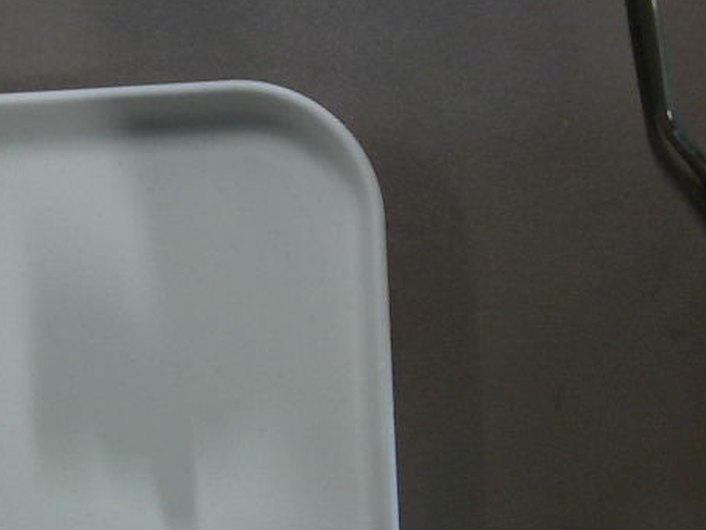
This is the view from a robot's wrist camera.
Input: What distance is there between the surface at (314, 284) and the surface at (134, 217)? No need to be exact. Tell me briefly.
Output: Just about 49 millimeters.
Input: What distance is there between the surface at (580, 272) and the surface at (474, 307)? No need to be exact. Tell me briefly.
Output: approx 28 millimeters
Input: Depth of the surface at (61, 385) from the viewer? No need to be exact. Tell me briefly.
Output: It's 183 millimeters away.
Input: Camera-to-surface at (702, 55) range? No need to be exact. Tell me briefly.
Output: Its depth is about 177 millimeters.
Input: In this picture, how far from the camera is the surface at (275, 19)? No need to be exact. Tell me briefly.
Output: The camera is 179 millimeters from the surface at (275, 19).
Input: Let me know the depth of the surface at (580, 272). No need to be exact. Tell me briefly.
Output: I'd estimate 180 millimeters.
